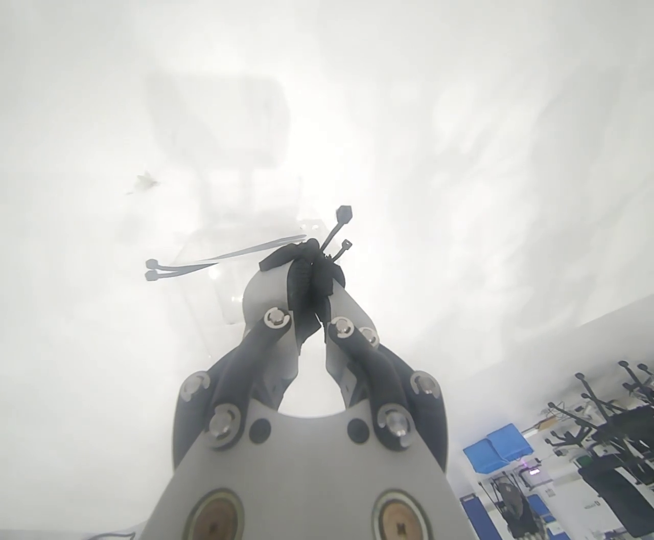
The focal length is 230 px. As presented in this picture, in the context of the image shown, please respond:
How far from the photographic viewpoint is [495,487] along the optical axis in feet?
12.277

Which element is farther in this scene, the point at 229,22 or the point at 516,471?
the point at 516,471

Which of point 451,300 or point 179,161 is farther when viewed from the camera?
point 451,300

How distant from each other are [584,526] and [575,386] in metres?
2.481

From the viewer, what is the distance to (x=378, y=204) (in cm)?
16.7

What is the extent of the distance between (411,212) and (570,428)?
4844 mm

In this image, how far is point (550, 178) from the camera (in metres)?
0.182

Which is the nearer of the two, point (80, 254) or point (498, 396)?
point (80, 254)

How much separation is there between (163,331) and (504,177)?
0.985 ft

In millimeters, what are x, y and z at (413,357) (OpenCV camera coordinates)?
(123, 112, 284)

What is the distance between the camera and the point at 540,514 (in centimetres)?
333.6

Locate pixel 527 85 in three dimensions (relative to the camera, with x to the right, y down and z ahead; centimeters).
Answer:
(13.3, -11.4, 14.2)

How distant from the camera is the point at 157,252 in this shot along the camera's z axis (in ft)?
0.518

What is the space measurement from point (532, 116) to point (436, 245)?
0.333 ft

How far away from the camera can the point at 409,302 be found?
0.753 feet

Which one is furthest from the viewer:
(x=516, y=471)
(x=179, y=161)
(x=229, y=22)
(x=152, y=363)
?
(x=516, y=471)

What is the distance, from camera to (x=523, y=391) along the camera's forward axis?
7.233ft

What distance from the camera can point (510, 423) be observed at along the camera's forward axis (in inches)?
104.17

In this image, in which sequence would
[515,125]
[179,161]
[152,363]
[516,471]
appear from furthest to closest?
[516,471]
[152,363]
[515,125]
[179,161]

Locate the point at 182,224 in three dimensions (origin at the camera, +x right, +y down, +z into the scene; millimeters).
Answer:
(-88, -29, 151)

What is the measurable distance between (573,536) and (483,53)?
18.998 ft

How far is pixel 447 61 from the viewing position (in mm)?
129

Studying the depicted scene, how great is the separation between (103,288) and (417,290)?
259mm
